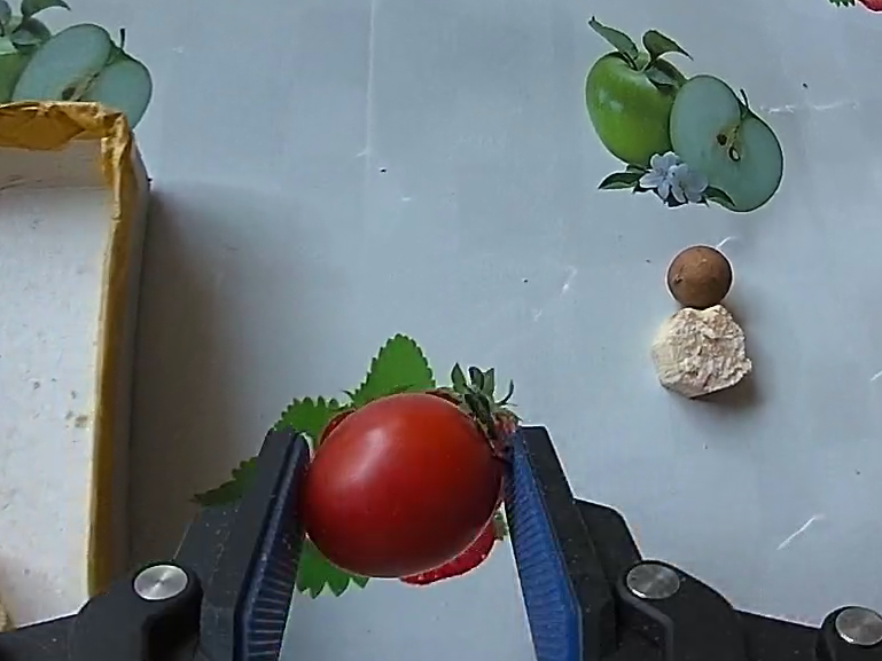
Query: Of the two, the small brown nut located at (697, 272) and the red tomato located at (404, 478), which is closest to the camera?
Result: The red tomato
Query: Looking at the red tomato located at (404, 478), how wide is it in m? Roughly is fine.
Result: 0.03 m
